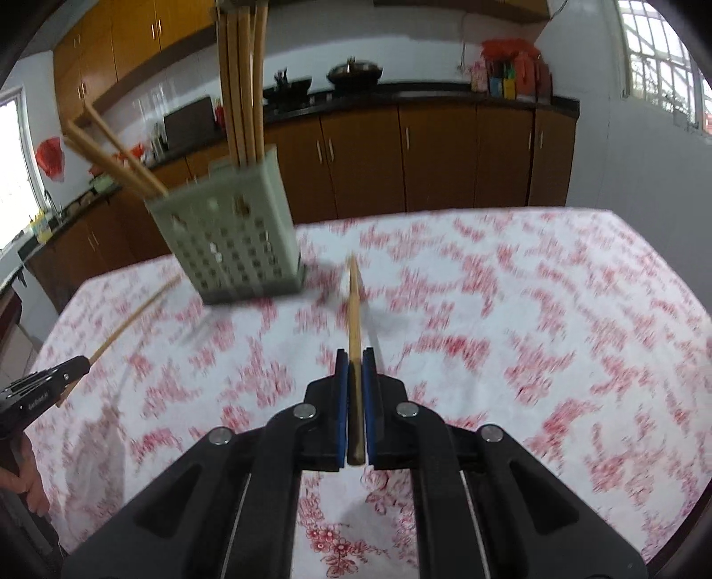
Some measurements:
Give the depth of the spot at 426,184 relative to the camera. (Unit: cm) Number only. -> 136.8
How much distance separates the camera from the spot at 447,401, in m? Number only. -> 0.176
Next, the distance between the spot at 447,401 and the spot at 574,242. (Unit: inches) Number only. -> 12.4
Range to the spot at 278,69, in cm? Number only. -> 130.0
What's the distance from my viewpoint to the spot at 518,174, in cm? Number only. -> 129.7
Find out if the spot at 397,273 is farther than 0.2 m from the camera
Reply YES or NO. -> YES
